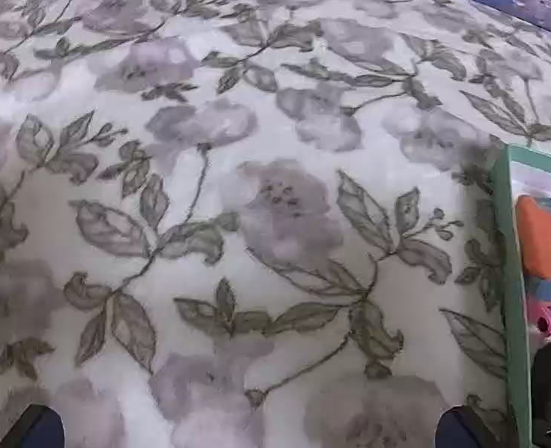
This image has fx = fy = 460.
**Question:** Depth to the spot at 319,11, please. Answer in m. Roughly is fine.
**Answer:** About 0.37 metres from the camera.

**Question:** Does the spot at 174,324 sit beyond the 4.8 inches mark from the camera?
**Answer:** Yes

